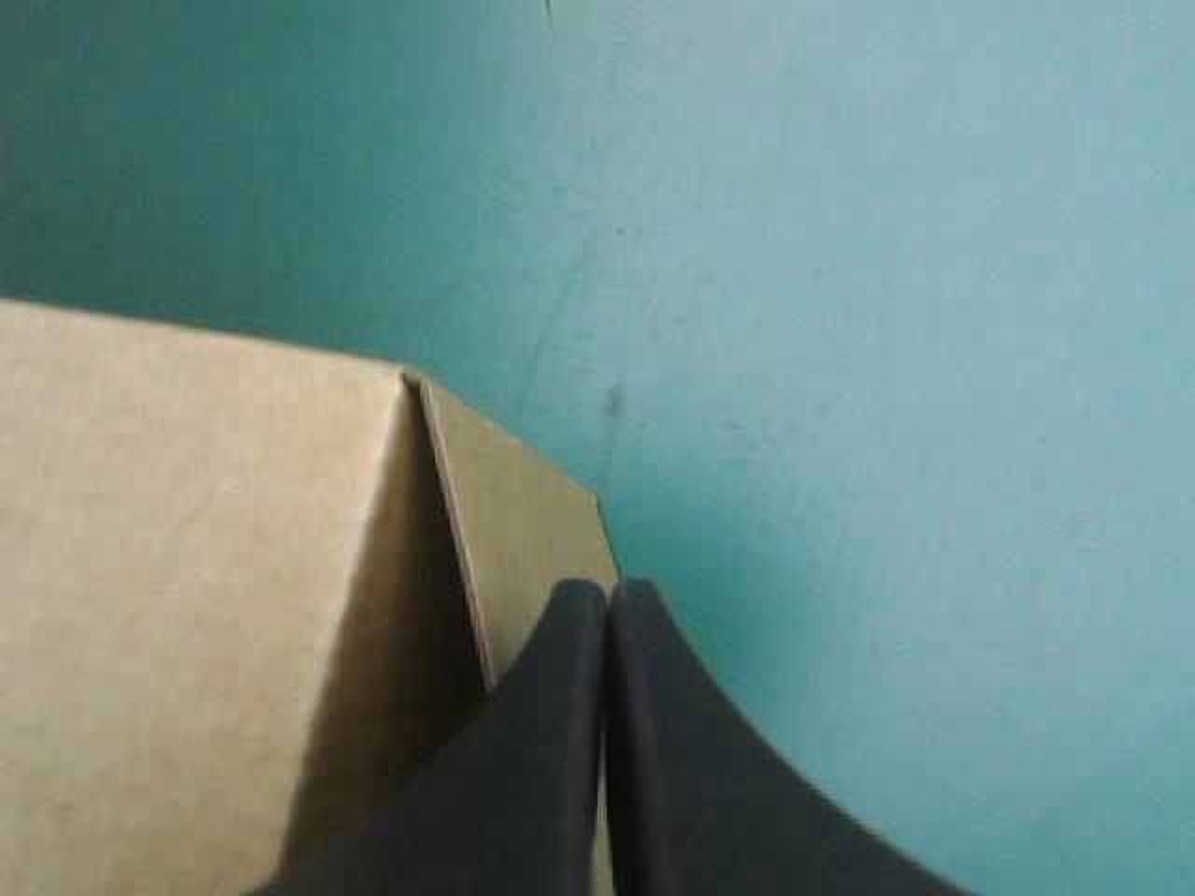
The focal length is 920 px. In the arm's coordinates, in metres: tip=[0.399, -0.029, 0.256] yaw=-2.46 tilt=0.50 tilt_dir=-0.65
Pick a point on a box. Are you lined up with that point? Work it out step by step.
Box: pixel (281, 559)
Going straight down, the gripper lands at: (665, 573)
Gap right in the image ≈ -0.036 m
Gap up in the image ≈ 0.011 m
Image right, in the arm's axes = (cos(yaw), sin(yaw)) = (cos(-2.46), sin(-2.46)) = (-0.777, -0.630)
Image up, in the arm's axes = (-sin(yaw), cos(yaw)) = (0.630, -0.777)
Move = gap right * image right + gap up * image up = -0.036 * (-0.777, -0.630) + 0.011 * (0.630, -0.777) = (0.035, 0.014) m
Target = tip + move = (0.399, -0.029) + (0.035, 0.014) = (0.434, -0.015) m
Length of the move = sqrt(0.035^2 + 0.014^2) = 0.038 m
Lined up (within 0.02 m)? 0.038 >= 0.02, so no
